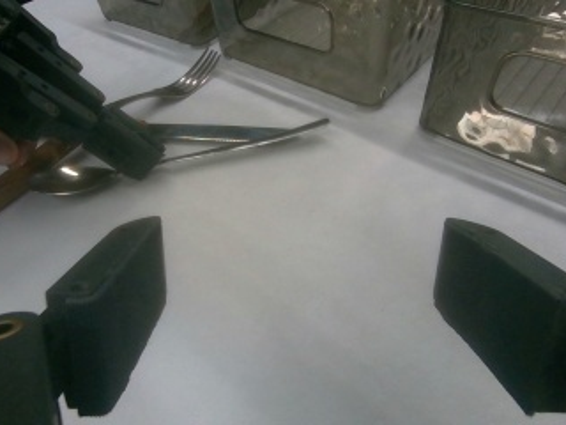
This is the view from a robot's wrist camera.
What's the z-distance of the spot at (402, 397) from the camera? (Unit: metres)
Its depth is about 0.147 m.
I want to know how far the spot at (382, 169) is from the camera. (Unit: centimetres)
I'd estimate 22.5 cm.
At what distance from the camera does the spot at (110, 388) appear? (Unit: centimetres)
The spot at (110, 388) sits about 6.8 cm away.
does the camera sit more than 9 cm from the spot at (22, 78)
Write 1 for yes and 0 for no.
1
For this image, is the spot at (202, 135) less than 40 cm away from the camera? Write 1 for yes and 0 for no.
1
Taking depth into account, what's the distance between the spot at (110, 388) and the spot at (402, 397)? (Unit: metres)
Roughly 0.116 m in a straight line.
